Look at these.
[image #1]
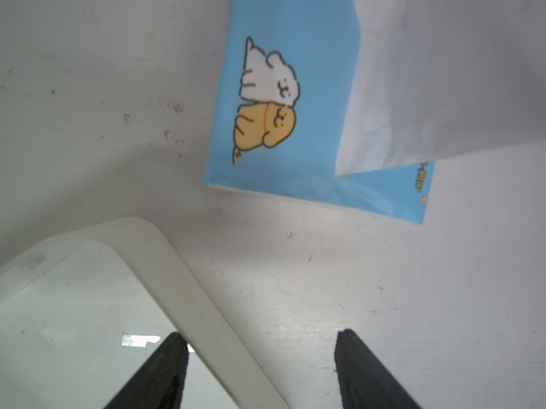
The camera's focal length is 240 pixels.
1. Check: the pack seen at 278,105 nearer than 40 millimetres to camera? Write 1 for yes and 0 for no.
0
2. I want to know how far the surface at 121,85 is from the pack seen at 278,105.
That's roughly 99 millimetres.
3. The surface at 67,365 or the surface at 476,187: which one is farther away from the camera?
The surface at 476,187 sits farther back.
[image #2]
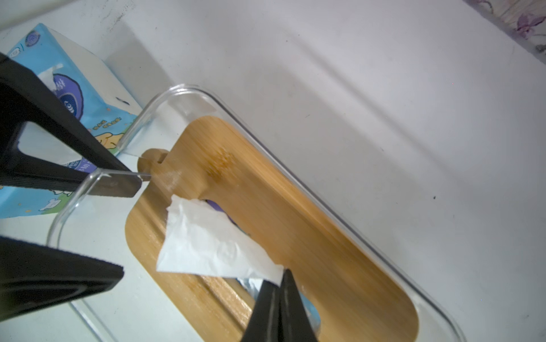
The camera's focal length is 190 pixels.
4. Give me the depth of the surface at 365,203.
Approximately 187 millimetres.
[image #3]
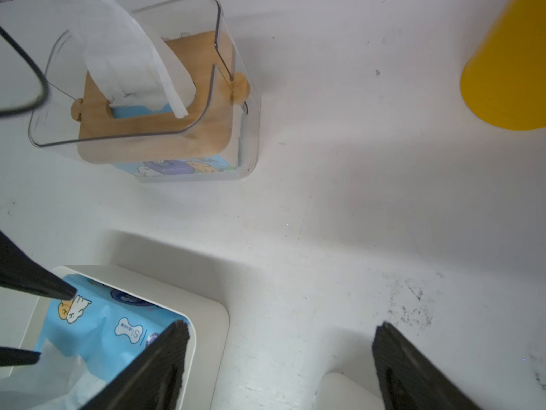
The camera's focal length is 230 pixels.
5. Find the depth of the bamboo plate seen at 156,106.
The bamboo plate seen at 156,106 sits about 231 millimetres away.
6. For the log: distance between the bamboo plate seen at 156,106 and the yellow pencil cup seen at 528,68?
Somewhere around 312 millimetres.
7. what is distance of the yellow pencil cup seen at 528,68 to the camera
Roughly 165 millimetres from the viewpoint.
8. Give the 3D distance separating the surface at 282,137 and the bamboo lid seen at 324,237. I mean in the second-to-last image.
I'd say 113 millimetres.
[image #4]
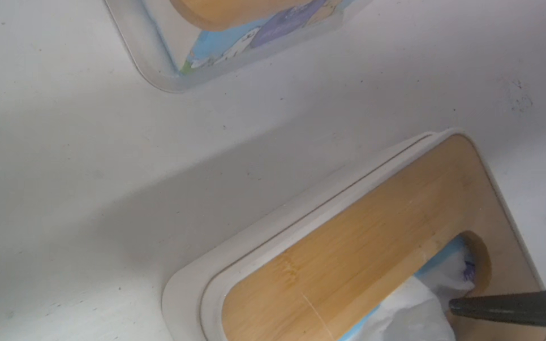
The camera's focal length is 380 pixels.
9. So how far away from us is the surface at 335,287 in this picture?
I'd say 165 millimetres.
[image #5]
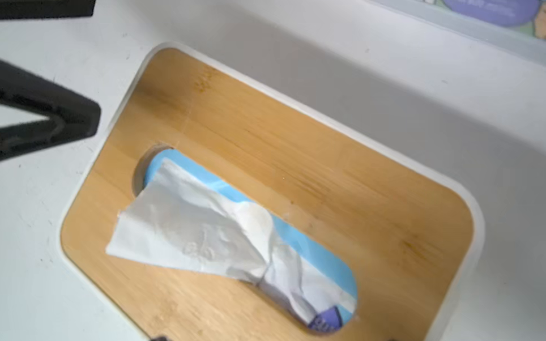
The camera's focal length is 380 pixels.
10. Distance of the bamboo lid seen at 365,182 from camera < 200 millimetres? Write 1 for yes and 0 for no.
1
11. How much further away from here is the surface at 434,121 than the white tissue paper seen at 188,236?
My estimate is 57 millimetres.
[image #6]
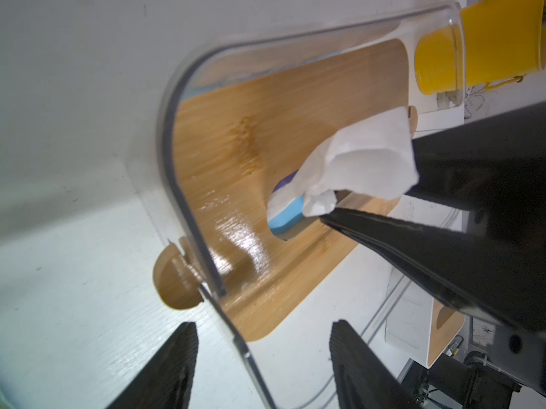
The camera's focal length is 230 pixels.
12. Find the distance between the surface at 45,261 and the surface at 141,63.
They're about 114 millimetres apart.
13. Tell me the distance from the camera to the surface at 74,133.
Somewhere near 116 millimetres.
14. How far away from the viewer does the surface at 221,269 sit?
Approximately 92 millimetres.
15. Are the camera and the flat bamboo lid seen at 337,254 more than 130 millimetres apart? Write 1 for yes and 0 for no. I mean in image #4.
1
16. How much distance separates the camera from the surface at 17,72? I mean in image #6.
Roughly 101 millimetres.
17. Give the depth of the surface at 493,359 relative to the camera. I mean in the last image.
Close to 86 millimetres.
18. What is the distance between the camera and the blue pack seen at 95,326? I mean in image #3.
Approximately 190 millimetres.
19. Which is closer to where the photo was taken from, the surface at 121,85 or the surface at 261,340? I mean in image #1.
I'd say the surface at 121,85.
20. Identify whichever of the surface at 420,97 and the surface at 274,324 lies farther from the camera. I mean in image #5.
That's the surface at 420,97.
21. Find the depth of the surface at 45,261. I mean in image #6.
That's 114 millimetres.
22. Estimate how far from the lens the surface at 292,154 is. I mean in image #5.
166 millimetres.
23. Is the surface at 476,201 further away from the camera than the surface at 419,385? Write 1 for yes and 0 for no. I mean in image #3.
1
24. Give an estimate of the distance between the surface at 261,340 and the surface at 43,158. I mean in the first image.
Close to 158 millimetres.
